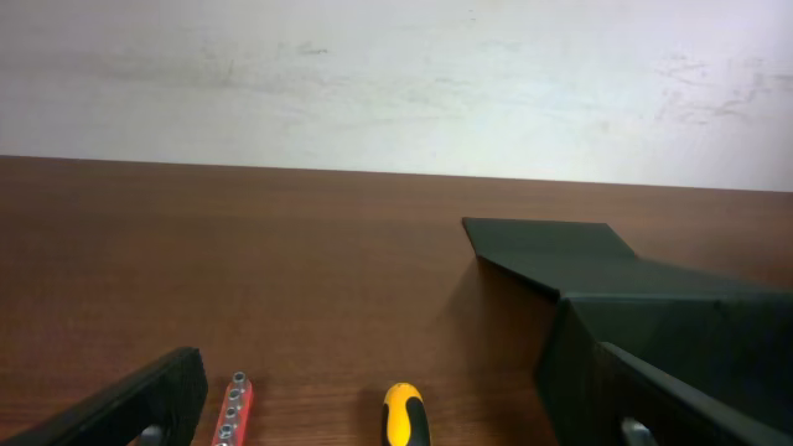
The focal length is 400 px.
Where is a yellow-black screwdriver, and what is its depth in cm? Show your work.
Location: (405, 425)
Edges: (383, 414), (425, 414)
Size in pixels = 425 - 383 = 42 px
Physical size: about 2.6 cm
Depth = focal length * physical size / size in pixels = 400 * 2.6 / 42 = 24.8 cm
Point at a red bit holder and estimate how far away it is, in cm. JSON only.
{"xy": [236, 410], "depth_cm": 24.9}
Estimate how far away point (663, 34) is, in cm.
57.4
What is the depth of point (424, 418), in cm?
24.4
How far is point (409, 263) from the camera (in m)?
0.431
